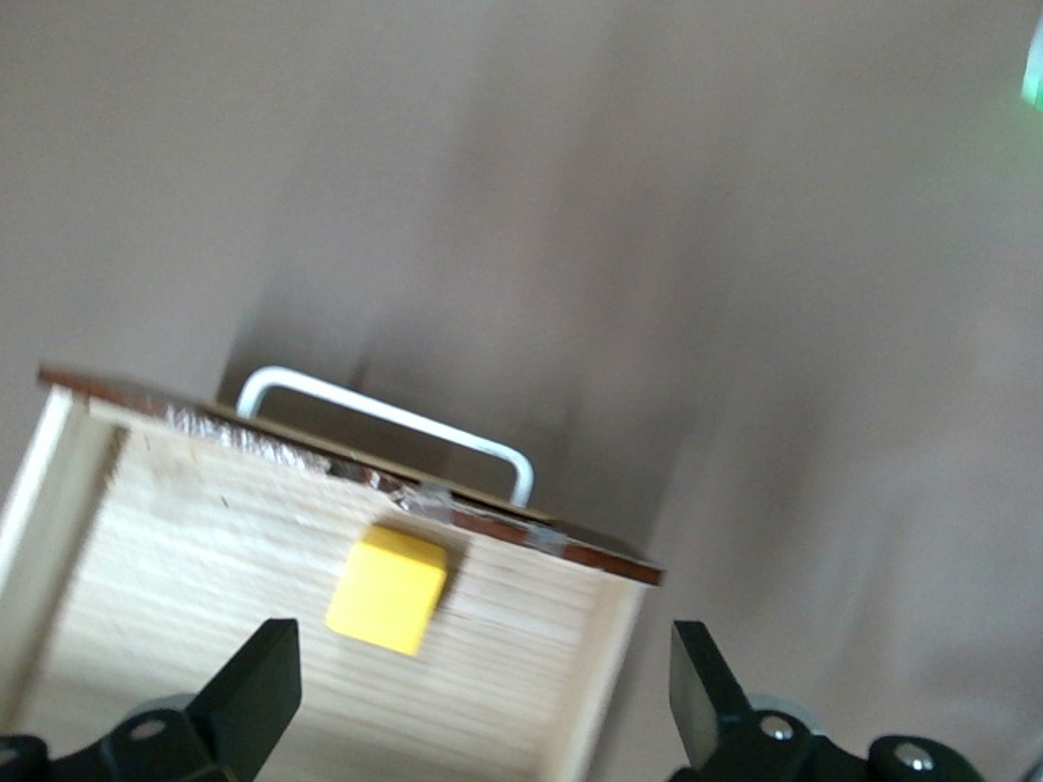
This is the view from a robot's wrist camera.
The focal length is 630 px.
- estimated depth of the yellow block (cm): 34.1
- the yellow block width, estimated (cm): 5.3
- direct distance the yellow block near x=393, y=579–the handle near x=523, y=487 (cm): 9.6
